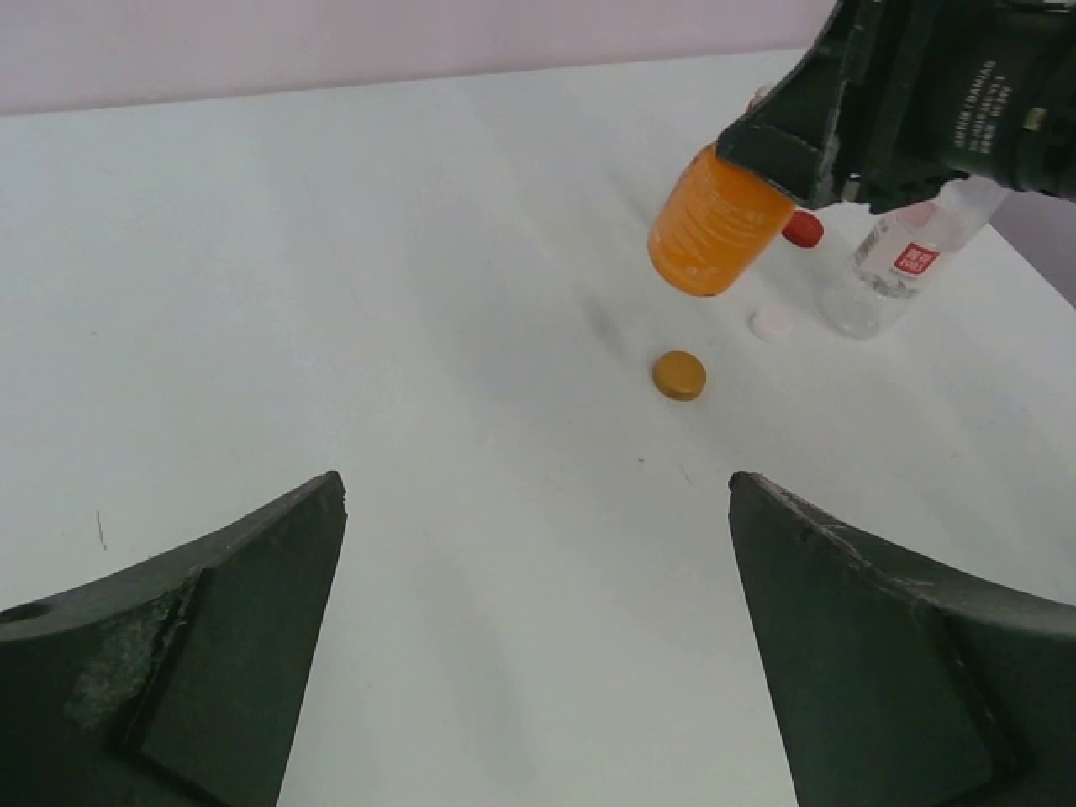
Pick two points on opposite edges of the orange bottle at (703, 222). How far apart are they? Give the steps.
True size ≈ 6.1 cm
Edges: (669, 198), (754, 258)
Apparent size = √((754 - 669)² + (258 - 198)²) = 104 px
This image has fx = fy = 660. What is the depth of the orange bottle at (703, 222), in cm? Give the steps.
Depth = focal length × true size / apparent size = 660 × 6.1 / 104 = 38.7 cm
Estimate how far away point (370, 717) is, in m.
0.350
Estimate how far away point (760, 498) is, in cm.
12.8
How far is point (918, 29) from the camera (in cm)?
23.8
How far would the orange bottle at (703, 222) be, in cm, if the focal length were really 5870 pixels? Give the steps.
Depth = focal length × true size / apparent size = 5870 × 6.1 / 104 = 344.3 cm
